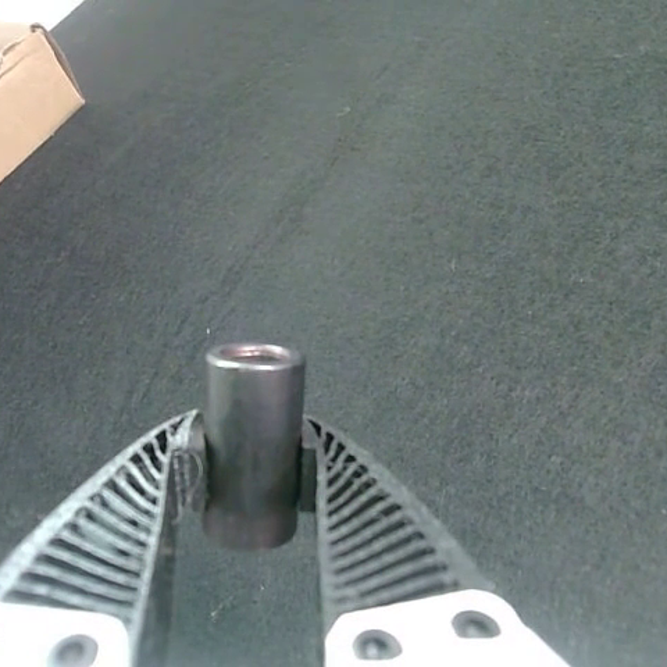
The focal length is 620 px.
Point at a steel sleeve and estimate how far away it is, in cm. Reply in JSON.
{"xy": [254, 396], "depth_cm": 11.5}
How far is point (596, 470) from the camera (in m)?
0.173
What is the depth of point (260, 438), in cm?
11.7
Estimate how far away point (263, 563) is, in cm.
18.9
